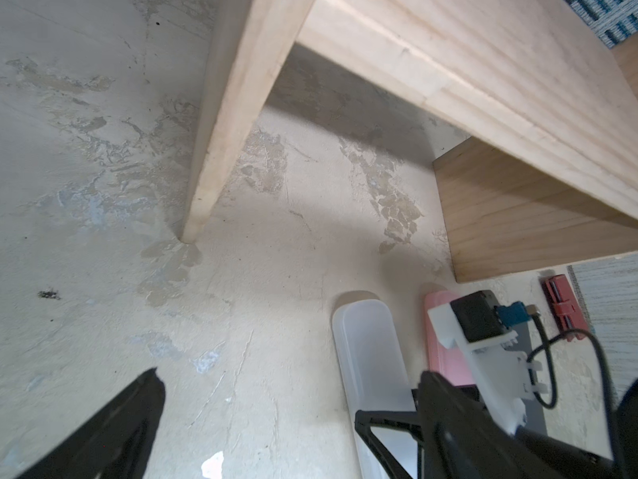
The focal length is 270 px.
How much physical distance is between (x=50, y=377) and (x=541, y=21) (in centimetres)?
38.2

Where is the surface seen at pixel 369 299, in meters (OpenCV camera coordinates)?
(0.057, 0.065, 0.321)

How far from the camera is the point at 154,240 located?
216 millimetres

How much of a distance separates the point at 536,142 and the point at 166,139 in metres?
0.276

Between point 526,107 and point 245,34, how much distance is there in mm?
114

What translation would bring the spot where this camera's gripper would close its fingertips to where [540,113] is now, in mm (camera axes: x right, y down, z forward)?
(103, -99, 27)

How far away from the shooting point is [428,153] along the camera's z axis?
1.605 ft

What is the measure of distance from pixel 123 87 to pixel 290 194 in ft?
0.627

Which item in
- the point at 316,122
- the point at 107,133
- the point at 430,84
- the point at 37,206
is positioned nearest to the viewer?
the point at 430,84

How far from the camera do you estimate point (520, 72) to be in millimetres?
127

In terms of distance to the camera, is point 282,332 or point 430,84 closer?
point 430,84

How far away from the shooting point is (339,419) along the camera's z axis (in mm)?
260

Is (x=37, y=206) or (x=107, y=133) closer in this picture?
(x=37, y=206)

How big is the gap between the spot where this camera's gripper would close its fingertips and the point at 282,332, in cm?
16.4

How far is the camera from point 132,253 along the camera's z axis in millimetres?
205

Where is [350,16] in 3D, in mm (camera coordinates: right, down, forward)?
(8, -55, 71)

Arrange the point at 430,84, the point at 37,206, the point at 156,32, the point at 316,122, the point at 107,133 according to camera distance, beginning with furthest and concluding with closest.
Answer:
1. the point at 316,122
2. the point at 156,32
3. the point at 107,133
4. the point at 37,206
5. the point at 430,84

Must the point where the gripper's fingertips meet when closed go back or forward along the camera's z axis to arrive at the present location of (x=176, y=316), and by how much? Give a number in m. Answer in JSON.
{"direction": "forward", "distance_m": 0.114}

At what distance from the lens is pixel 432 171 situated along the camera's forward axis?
47.8 centimetres

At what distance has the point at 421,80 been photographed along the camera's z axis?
9.1 cm

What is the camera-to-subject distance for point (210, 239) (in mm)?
242

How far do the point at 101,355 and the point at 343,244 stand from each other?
0.245 metres

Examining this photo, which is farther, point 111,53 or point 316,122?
point 316,122

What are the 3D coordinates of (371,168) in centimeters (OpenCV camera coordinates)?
(7.3, -9.7, 39.5)

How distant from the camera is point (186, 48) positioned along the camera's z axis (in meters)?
0.290

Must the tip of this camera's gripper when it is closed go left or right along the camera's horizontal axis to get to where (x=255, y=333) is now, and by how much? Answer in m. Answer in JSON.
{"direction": "left", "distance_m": 0.050}

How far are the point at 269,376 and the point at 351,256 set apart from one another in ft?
0.503
